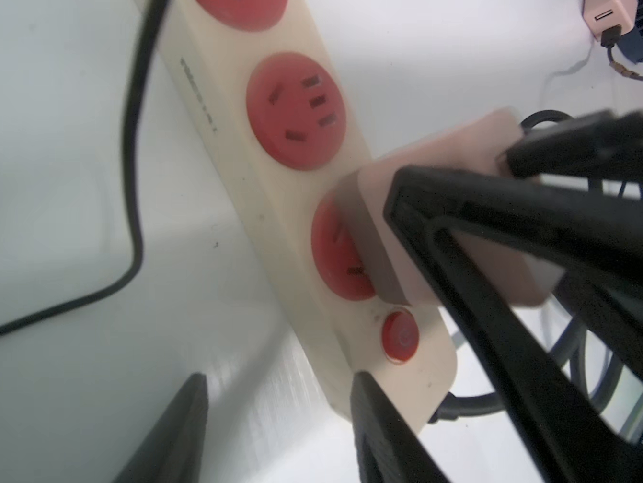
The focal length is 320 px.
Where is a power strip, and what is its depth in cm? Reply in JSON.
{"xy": [245, 54], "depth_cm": 9.8}
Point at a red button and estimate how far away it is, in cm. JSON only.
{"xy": [398, 330], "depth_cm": 11.0}
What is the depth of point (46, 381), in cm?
8.8
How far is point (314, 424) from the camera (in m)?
0.123
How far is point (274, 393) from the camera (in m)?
0.117
